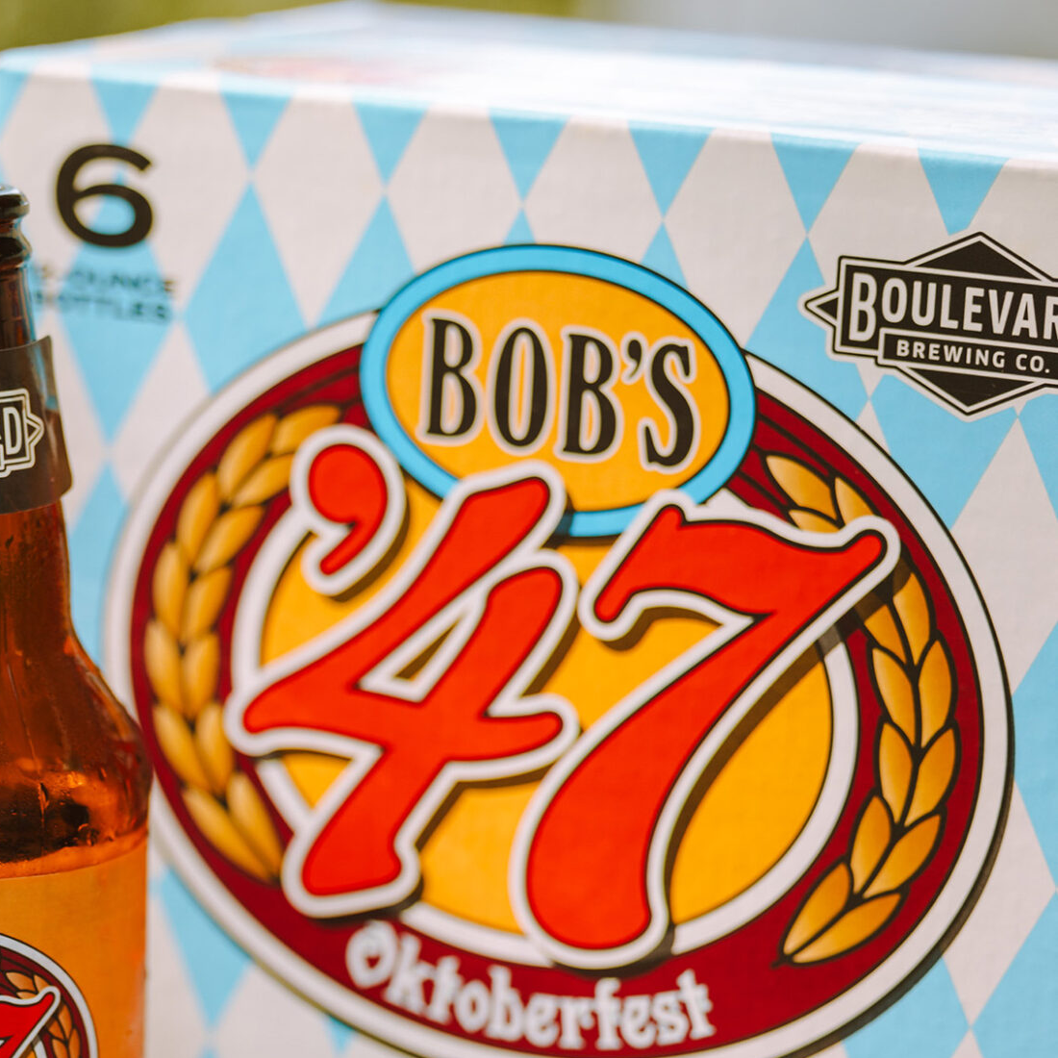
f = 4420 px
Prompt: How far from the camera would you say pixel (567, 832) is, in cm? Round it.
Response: approx. 71 centimeters

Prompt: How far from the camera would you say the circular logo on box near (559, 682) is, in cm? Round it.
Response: approx. 71 centimeters

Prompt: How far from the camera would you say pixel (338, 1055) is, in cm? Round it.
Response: approx. 74 centimeters

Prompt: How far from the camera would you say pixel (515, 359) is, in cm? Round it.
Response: approx. 71 centimeters

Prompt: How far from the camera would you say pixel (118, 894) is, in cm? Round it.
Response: approx. 68 centimeters

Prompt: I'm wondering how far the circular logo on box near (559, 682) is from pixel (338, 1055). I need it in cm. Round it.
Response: approx. 8 centimeters

